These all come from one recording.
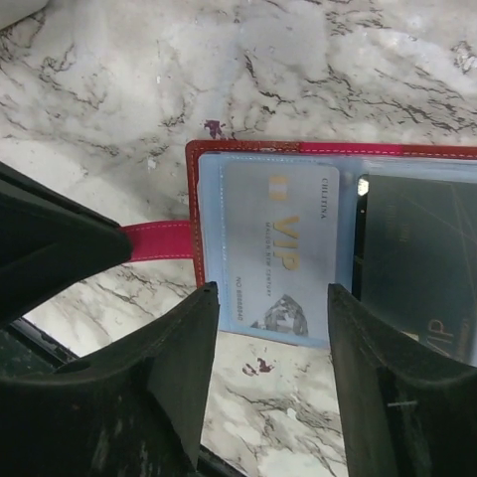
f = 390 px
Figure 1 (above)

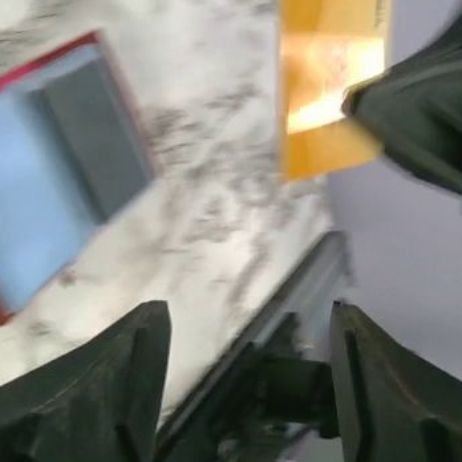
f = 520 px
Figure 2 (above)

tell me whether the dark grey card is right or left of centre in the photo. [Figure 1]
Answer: right
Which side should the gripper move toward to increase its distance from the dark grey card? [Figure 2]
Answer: right
